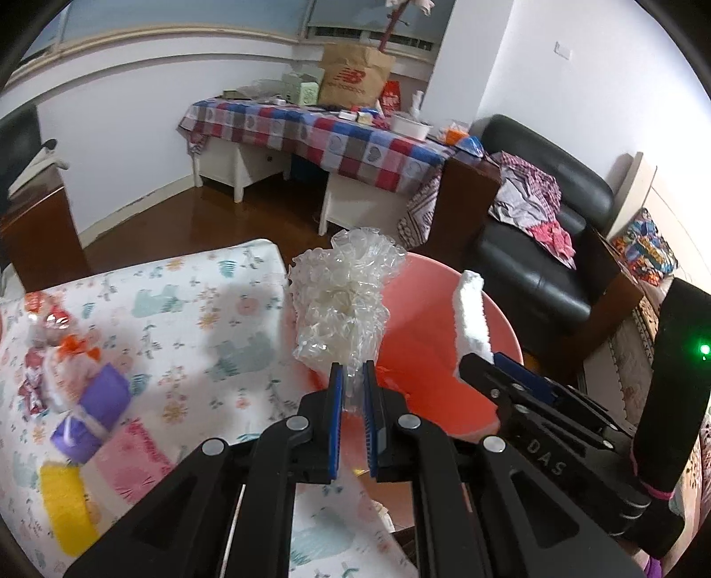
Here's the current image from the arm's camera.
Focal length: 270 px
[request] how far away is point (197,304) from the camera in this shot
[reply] ~10 inches
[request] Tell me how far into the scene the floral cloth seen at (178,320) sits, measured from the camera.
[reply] ~9 inches
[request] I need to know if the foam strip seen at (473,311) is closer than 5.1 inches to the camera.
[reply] nope
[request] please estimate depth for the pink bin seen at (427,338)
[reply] ~15 inches
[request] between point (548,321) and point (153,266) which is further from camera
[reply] point (548,321)
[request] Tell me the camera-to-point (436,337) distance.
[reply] ~15 inches
